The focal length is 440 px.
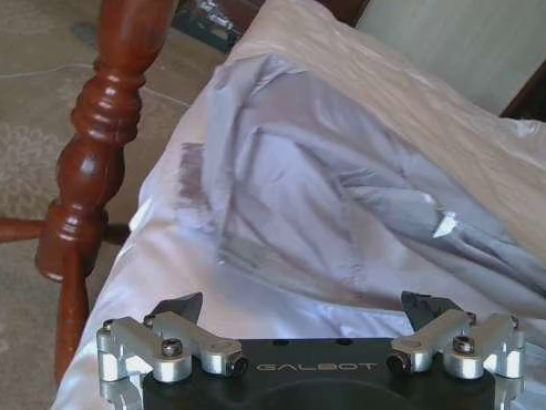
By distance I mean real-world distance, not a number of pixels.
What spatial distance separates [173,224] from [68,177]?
1.715 feet

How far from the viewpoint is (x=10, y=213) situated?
1052 mm

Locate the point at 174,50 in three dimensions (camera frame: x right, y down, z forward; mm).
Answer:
(-552, -868, 2447)

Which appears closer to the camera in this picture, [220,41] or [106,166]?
[106,166]

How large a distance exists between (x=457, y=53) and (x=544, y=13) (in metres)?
0.677

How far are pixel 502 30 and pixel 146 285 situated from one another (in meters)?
3.944

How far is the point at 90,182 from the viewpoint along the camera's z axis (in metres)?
0.729

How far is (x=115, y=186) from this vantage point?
2.488 ft

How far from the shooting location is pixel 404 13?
3.381 metres

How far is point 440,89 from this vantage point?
150.2 cm

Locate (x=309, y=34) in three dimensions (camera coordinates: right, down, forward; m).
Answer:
(0.096, -0.445, 1.135)

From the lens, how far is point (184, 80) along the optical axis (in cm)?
217.3

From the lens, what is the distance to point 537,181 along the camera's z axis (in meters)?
1.022

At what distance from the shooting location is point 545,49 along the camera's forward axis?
11.327 ft

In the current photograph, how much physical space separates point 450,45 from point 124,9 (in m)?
3.482

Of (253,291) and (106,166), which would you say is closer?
(253,291)

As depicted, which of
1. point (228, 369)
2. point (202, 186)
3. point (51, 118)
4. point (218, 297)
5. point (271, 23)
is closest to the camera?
point (228, 369)

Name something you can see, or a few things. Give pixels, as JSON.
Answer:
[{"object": "small white label", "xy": [443, 225]}, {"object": "garment", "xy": [367, 206]}]
